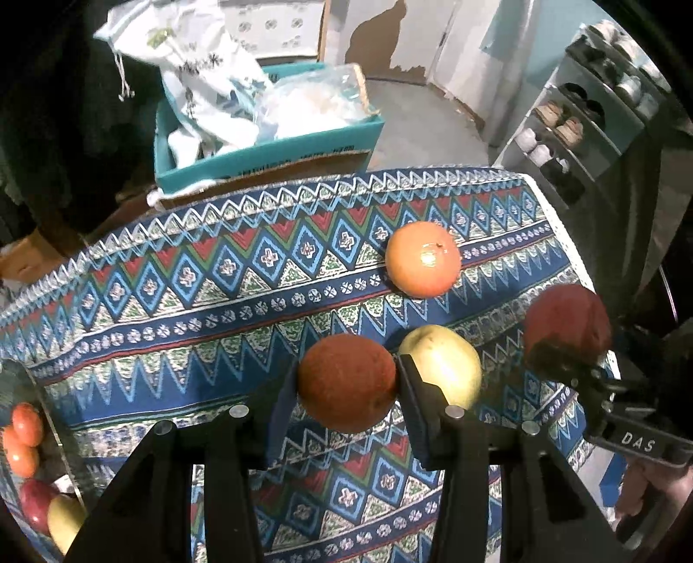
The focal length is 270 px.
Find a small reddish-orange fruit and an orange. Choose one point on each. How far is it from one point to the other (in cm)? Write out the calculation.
Small reddish-orange fruit: pixel (347, 388), depth ≈ 9.6 cm
Orange: pixel (422, 255), depth ≈ 19.4 cm
Difference in the image plane ≈ 8.6 cm
Depth difference = 19.4 - 9.6 = 9.8 cm
Total distance = √(difference in the image plane² + depth difference²) = √(8.6² + 9.8²) = 13.0 cm
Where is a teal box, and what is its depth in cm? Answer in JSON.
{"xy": [362, 135], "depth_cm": 36.0}
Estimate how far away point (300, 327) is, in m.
0.207
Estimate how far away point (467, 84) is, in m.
1.065
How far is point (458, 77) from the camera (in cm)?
107.5
